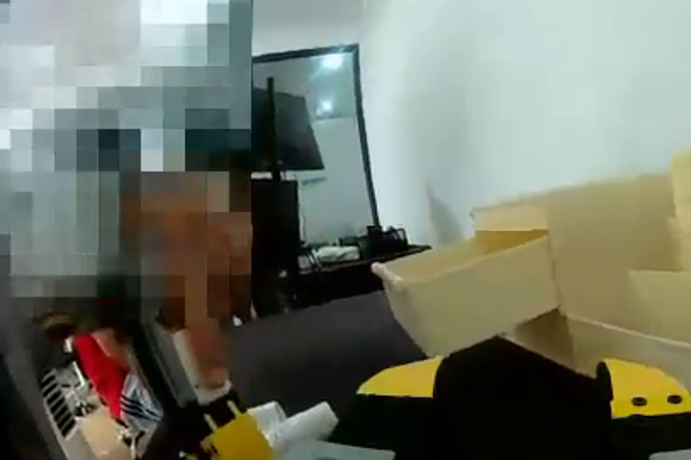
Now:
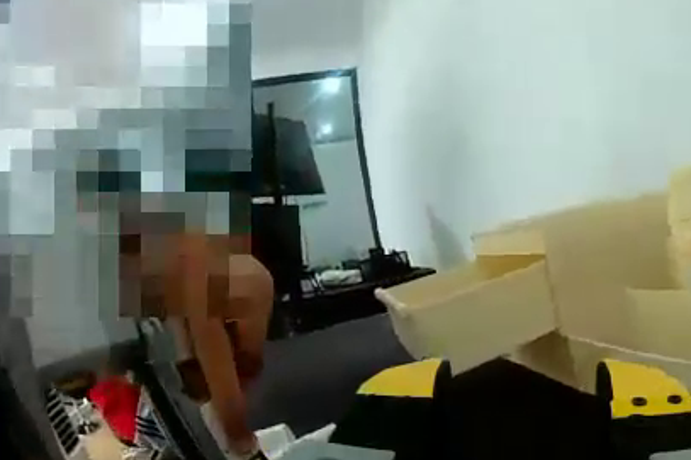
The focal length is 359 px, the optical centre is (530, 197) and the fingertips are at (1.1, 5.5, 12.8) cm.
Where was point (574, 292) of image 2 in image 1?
[575, 271]
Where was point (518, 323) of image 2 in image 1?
[517, 301]
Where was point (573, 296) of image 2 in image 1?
[573, 274]
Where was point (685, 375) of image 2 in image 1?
[685, 369]
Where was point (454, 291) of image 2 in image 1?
[451, 265]
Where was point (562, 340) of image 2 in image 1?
[561, 319]
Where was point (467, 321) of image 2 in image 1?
[465, 297]
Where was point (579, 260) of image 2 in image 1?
[581, 239]
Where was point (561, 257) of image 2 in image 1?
[562, 234]
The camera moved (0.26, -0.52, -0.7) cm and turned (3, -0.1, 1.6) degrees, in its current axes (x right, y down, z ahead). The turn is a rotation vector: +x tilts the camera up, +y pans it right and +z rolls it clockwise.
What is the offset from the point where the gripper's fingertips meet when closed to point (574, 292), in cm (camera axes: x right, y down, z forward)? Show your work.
Match in image 1: (575, 271)
Lens distortion: small
With the camera's turn undone = (575, 271) rotated by (-3, 0.1, -1.6) degrees = (579, 290)
Parallax in x = 579 - 574 = 5 px, too small to triangulate
Estimated depth ≈ 27.2 cm
Right of the camera ≈ 3.4 cm
Down from the camera ≈ 7.4 cm
Offset = (right, down, depth) - fingertips = (3.4, 7.4, 27.2) - (1.1, 5.5, 12.8) = (2.3, 1.9, 14.4) cm
Would closing now pinch that exact spot? no
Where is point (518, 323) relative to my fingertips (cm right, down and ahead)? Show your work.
Match in image 1: (517, 301)
Lens distortion: small
With the camera's turn undone = (517, 301) rotated by (-3, 0.1, -1.6) degrees = (521, 322)
Parallax in x = 521 - 518 = 3 px, too small to triangulate
Estimated depth ≈ 25.0 cm
Right of the camera ≈ -0.9 cm
Down from the camera ≈ 9.2 cm
Offset = (right, down, depth) - fingertips = (-0.9, 9.2, 25.0) - (1.1, 5.5, 12.8) = (-2.0, 3.7, 12.2) cm
Would closing now pinch that exact spot? no
